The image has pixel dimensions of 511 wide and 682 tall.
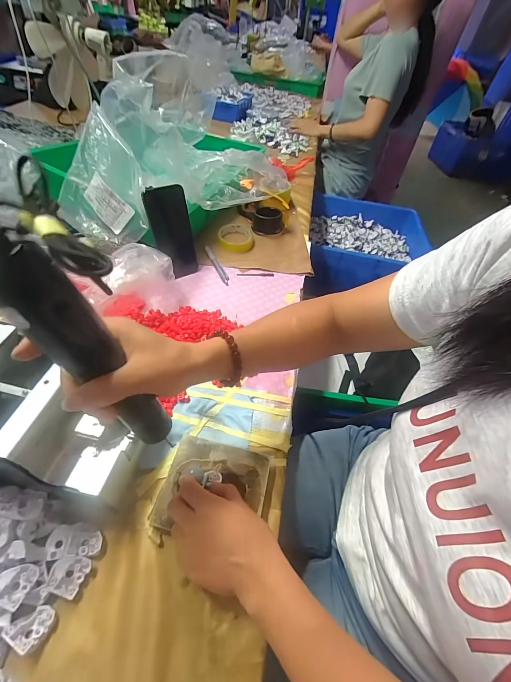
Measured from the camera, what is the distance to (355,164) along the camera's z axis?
1481 millimetres

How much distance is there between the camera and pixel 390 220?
1407mm

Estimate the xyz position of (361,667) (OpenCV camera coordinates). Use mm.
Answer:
(76, 233, 216)

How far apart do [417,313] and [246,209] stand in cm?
65.5

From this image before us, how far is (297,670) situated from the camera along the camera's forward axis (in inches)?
8.63

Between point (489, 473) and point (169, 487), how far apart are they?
0.299m

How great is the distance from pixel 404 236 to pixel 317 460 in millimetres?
1272

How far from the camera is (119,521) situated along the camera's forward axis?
13.19 inches

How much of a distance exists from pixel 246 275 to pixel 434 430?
499 millimetres

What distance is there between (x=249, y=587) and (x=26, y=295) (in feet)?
0.876

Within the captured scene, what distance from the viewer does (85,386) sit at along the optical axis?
0.663ft

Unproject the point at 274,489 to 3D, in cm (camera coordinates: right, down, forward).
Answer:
(2.4, 18.4, 37.5)

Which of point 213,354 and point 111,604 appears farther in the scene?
point 111,604

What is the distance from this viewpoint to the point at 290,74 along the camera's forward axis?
2.128 m

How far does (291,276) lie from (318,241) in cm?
67.4

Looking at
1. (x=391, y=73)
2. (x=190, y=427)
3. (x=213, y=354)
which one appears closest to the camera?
(x=213, y=354)

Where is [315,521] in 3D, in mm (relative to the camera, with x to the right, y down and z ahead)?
(86, 256, 431)

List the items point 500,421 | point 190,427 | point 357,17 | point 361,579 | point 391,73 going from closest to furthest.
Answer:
point 500,421 < point 361,579 < point 190,427 < point 391,73 < point 357,17

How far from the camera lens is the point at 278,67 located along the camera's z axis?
80.34 inches

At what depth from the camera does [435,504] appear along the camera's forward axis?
20.3 cm

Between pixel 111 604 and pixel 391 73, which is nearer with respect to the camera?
pixel 111 604

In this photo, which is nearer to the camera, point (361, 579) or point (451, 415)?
point (451, 415)

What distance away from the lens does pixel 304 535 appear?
435mm
